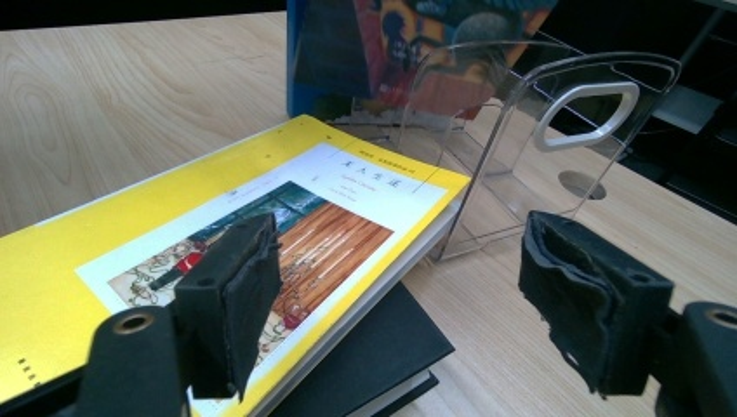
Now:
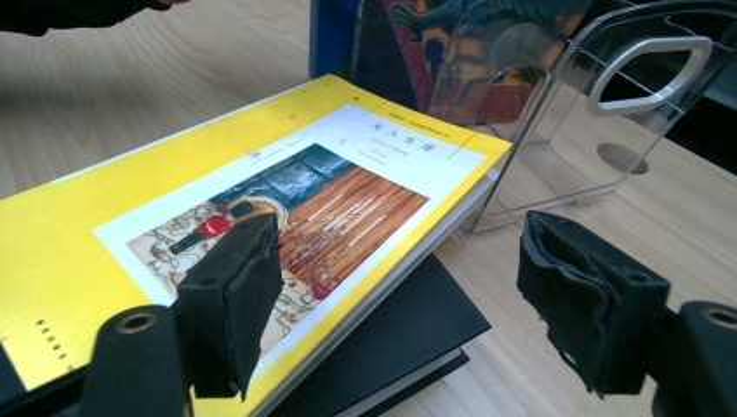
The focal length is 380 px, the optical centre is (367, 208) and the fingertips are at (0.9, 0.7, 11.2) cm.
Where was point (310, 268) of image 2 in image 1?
[282, 300]
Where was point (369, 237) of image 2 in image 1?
[337, 269]
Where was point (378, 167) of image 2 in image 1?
[347, 203]
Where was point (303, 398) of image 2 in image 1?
out of view
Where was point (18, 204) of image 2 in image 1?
[3, 247]
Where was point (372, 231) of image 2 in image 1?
[341, 264]
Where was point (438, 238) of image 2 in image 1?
[407, 265]
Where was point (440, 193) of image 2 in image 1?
[404, 226]
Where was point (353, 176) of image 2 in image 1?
[324, 212]
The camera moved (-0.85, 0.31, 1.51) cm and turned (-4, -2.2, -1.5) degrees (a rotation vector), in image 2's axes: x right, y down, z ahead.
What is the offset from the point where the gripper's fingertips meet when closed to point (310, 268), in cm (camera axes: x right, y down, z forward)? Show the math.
Match in image 1: (282, 300)
Lens distortion: small
Without the rotation = (282, 300) rotated by (4, 2.2, 1.5) degrees = (296, 270)
Shift in x = 296 - 310 = -14 px
Pixels from centre = 296 - 367 = -71 px
Depth = (focal length × move right - pixels from centre × move ahead) / shift = (380 × (-0.85) - (-71) × 1.51) / (-14) = (-323 - (-107.21)) / (-14) = -215.79 / (-14) = 15.4 cm
Right of the camera = (x - centre x) × depth / focal length = (310 - 367) × 15.4 / 380 = -2.3 cm
Down from the camera = (y - centre y) × depth / focal length = (268 - 208) × 15.4 / 380 = 2.4 cm
From the fingertips = (right, down, depth) - fingertips = (-2.3, 2.4, 15.4) - (0.9, 0.7, 11.2) = (-3.2, 1.7, 4.2) cm
If I closed now, would that point be between the fingertips? no
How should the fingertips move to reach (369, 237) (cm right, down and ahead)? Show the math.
Match in image 1: (337, 269)
Lens distortion: small
Without the rotation = (337, 269) rotated by (4, 2.2, 1.5) degrees = (351, 241)
Shift in x = 351 - 369 = -18 px
Pixels from centre = 351 - 367 = -16 px
Depth = (focal length × move right - pixels from centre × move ahead) / shift = (380 × (-0.85) - (-16) × 1.51) / (-18) = (-323 - (-24.16)) / (-18) = -298.84 / (-18) = 16.6 cm
Right of the camera = (x - centre x) × depth / focal length = (369 - 367) × 16.6 / 380 = 0.1 cm
Down from the camera = (y - centre y) × depth / focal length = (237 - 208) × 16.6 / 380 = 1.3 cm
From the fingertips = (right, down, depth) - fingertips = (0.1, 1.3, 16.6) - (0.9, 0.7, 11.2) = (-0.8, 0.6, 5.4) cm
If I closed now, would that point be between the fingertips? no
